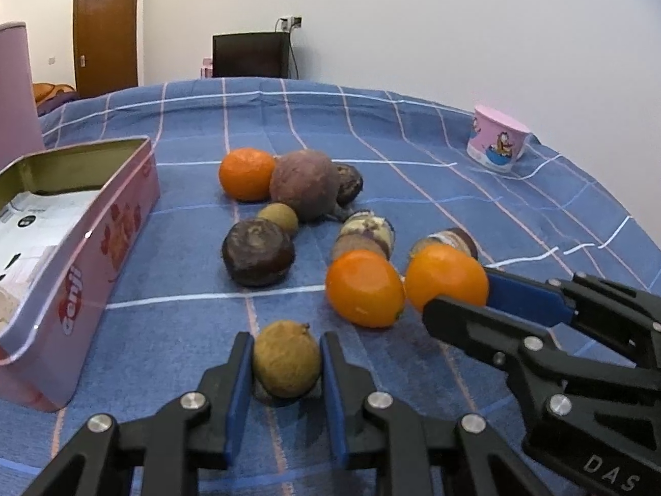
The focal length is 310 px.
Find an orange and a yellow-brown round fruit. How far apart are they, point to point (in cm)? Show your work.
Orange: pixel (364, 288), depth ≈ 13.3 cm
Yellow-brown round fruit: pixel (285, 350), depth ≈ 10.3 cm
Difference across the image ≈ 3.9 cm
Depth difference = 13.3 - 10.3 = 3.0 cm
Straight-line distance = √(difference across the image² + depth difference²) = √(3.9² + 3.0²) = 4.9 cm
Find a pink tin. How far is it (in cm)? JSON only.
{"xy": [30, 364], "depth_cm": 7.9}
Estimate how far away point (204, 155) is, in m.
0.305
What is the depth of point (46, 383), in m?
0.087
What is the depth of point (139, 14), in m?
2.799
